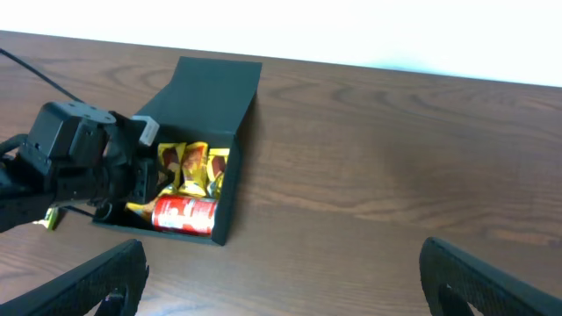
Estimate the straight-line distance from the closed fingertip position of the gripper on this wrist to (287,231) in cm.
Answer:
41.7

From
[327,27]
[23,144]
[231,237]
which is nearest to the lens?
[23,144]

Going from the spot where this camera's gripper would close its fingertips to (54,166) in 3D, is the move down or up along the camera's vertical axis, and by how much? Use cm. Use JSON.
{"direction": "up", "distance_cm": 2.4}

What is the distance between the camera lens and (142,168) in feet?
1.363

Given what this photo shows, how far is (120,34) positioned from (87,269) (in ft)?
2.631

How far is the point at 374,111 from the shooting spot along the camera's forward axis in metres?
0.598

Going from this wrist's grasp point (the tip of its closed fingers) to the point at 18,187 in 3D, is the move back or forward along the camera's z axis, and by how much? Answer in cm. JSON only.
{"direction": "forward", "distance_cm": 18.3}

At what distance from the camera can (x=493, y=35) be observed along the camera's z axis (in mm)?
532

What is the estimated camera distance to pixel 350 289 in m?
0.458

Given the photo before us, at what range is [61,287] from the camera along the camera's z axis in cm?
6.2

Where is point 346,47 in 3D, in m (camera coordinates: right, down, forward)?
(0.149, -0.238, 0.622)

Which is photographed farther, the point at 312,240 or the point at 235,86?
the point at 235,86

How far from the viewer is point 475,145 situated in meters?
0.558

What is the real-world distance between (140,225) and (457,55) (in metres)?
0.706

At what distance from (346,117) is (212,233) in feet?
1.158

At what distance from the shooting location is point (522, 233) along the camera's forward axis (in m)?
0.484

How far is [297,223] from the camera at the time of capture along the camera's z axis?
0.505 m

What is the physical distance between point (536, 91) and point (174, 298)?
827 mm

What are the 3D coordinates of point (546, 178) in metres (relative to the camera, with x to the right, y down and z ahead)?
(0.498, 0.041, 0.524)

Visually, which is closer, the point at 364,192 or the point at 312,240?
the point at 312,240

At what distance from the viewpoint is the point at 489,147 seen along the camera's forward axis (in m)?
0.555

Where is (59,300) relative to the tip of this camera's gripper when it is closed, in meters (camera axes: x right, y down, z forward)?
(-0.046, -0.005, -0.035)

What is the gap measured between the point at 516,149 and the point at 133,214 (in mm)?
737

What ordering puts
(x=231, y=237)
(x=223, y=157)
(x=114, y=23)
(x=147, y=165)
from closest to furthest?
(x=147, y=165) < (x=231, y=237) < (x=223, y=157) < (x=114, y=23)

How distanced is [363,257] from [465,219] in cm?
19.7

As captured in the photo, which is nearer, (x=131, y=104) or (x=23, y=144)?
(x=23, y=144)

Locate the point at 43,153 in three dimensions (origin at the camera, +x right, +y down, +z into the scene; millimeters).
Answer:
(-244, -3, 293)
